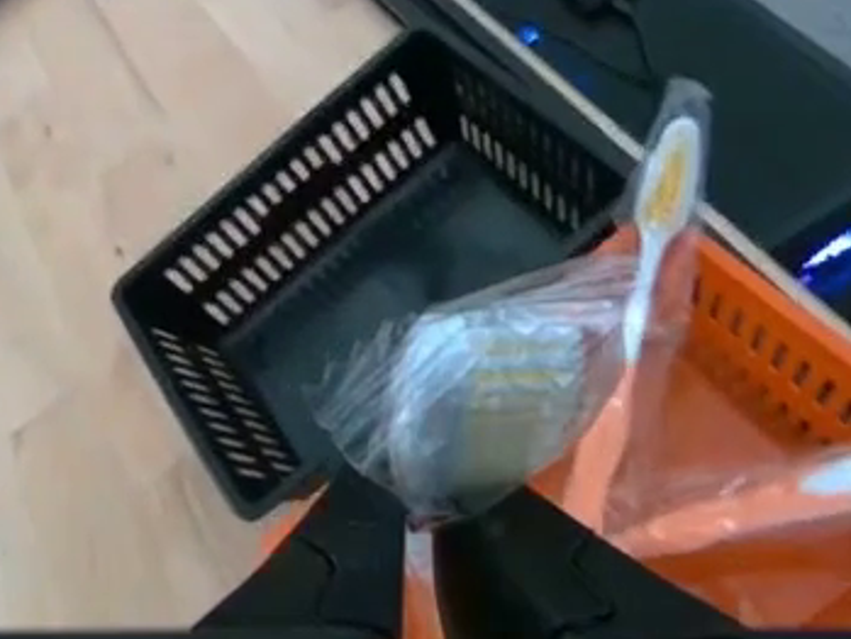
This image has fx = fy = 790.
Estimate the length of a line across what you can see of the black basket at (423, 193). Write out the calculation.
Real size ≈ 15.3 cm
Edges: (178, 418), (529, 105)
Size in pixels = √((529 − 178)² + (418 − 105)²) = 470 px
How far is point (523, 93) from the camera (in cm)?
25.3
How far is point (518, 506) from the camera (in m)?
0.082
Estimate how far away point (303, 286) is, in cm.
32.0
